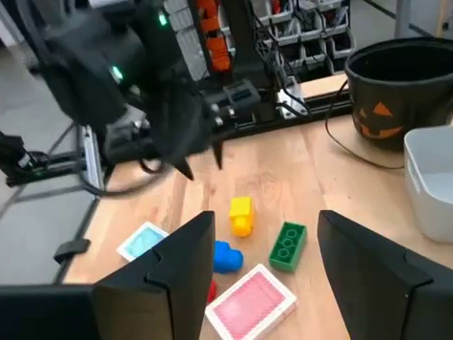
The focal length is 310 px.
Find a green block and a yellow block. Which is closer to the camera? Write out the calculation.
Green block: pixel (286, 252), depth ≈ 39.8 cm
Yellow block: pixel (241, 206), depth ≈ 46.3 cm
Compare the depths: 39.8 < 46.3
Answer: green block
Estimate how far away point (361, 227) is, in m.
0.087
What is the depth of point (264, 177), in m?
0.545
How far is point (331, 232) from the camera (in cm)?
9.2
